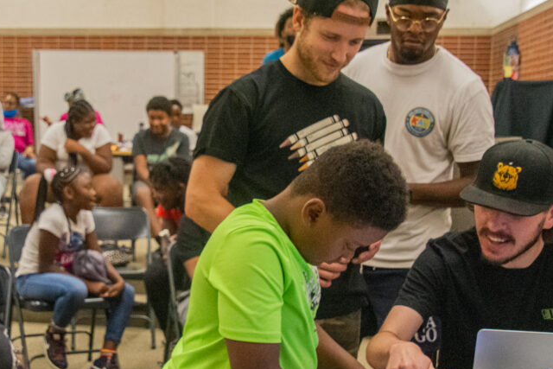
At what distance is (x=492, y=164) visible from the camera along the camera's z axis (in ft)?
5.93

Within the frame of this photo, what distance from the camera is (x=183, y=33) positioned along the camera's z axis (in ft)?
35.6

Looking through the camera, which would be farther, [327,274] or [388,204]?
[327,274]

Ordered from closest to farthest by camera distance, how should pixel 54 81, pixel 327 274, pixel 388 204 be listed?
pixel 388 204 → pixel 327 274 → pixel 54 81

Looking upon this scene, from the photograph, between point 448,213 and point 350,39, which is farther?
point 448,213

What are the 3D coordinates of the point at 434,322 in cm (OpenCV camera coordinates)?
(40, 35, 202)

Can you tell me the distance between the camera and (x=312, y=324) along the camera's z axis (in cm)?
145

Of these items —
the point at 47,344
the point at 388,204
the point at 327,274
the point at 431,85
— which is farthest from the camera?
the point at 47,344

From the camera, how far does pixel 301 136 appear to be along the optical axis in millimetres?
1898

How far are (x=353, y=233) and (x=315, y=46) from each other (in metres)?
0.64

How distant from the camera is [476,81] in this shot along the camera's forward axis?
2.46 m

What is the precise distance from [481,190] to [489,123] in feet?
2.18

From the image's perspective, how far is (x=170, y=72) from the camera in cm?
1074

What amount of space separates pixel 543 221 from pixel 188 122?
30.9 ft

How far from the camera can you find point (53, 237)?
12.7 feet

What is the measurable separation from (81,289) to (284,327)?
2622 mm

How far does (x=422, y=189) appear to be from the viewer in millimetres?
2332

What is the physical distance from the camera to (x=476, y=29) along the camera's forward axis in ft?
34.7

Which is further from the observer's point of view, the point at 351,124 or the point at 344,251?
the point at 351,124

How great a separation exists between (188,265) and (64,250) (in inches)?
60.6

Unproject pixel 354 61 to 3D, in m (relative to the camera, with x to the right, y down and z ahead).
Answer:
(0.25, -0.39, 2.57)

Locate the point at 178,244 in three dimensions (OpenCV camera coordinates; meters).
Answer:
(-0.38, 0.23, 3.04)

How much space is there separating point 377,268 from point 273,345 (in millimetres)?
1117
